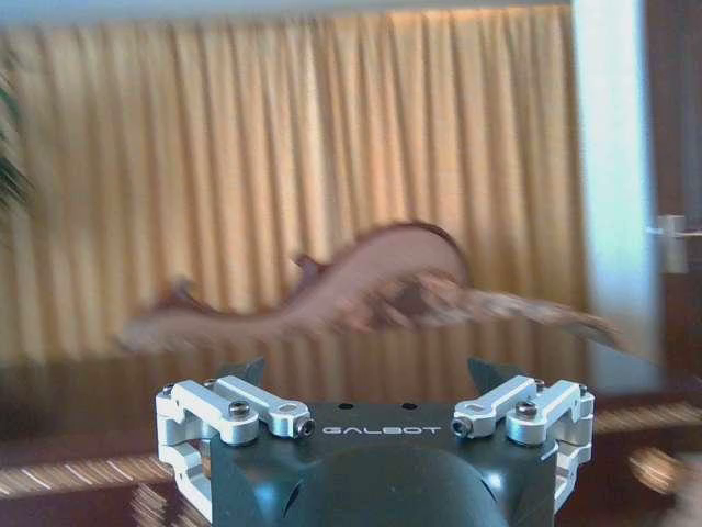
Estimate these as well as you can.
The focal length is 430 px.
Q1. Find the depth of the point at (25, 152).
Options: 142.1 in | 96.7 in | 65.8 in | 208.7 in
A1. 96.7 in

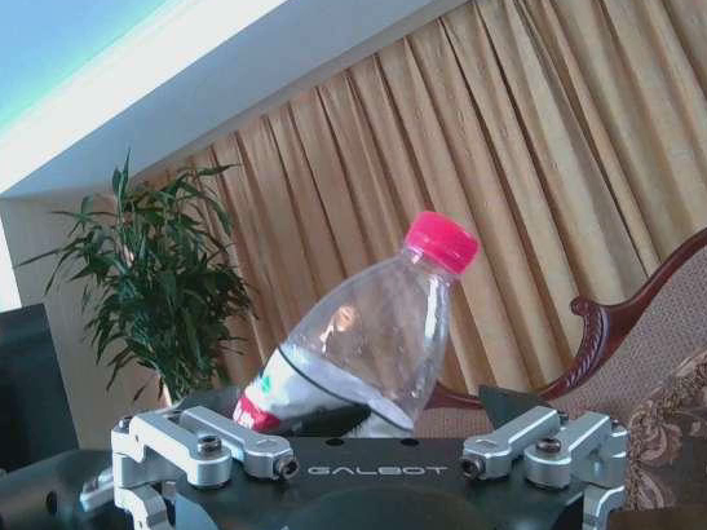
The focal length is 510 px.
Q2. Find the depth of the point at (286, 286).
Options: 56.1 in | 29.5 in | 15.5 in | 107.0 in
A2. 107.0 in

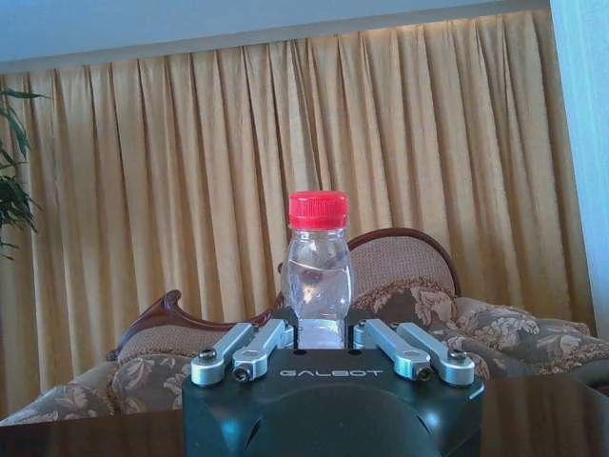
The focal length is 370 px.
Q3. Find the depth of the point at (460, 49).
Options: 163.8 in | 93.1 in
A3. 93.1 in

